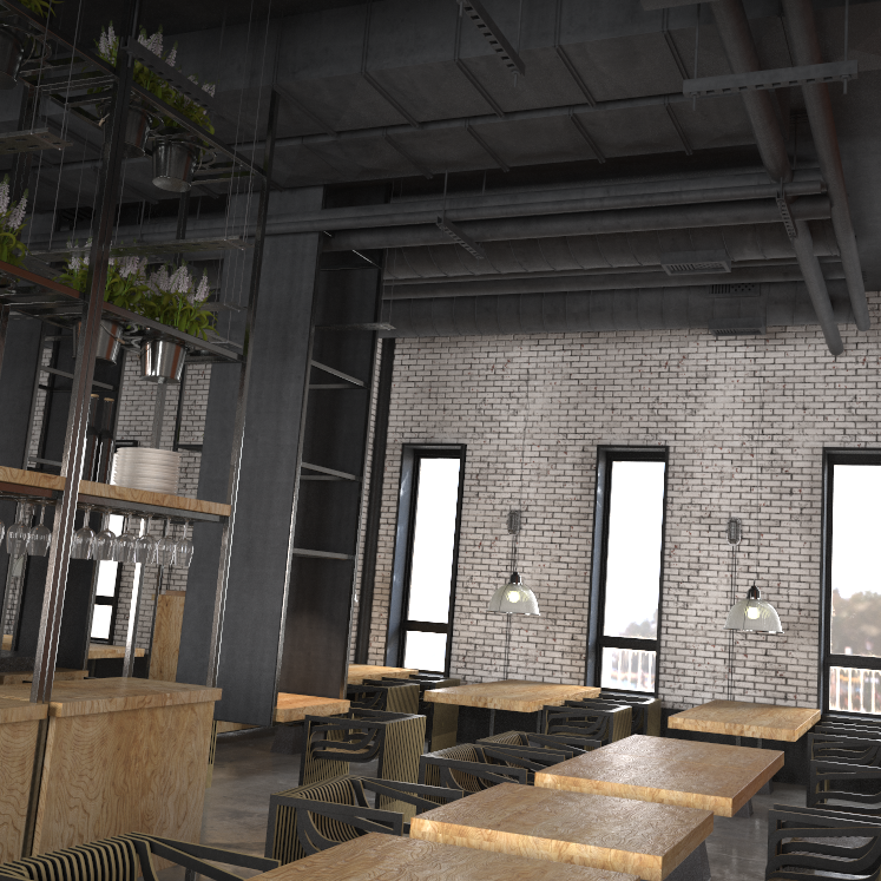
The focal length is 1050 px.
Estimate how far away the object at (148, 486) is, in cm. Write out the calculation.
Edge pixels: (110, 483), (177, 485)
Physical size ≈ 36.4 cm
Apparent size = √((177 - 110)² + (485 - 483)²) = 67 px
Distance = focal length × physical size / apparent size = 1050 × 36.4 / 67 = 570.4 cm
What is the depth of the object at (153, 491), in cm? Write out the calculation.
Edge pixels: (135, 489), (175, 491)
Physical size ≈ 22.1 cm
Apparent size = √((175 - 135)² + (491 - 489)²) = 40 px
Distance = focal length × physical size / apparent size = 1050 × 22.1 / 40 = 580.1 cm
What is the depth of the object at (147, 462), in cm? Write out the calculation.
Edge pixels: (115, 462), (179, 461)
Physical size ≈ 35.0 cm
Apparent size = √((179 - 115)² + (462 - 461)²) = 64 px
Distance = focal length × physical size / apparent size = 1050 × 35.0 / 64 = 574.2 cm
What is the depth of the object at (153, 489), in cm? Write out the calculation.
Edge pixels: (112, 486), (175, 484)
Physical size ≈ 34.5 cm
Apparent size = √((175 - 112)² + (486 - 484)²) = 63 px
Distance = focal length × physical size / apparent size = 1050 × 34.5 / 63 = 575.0 cm
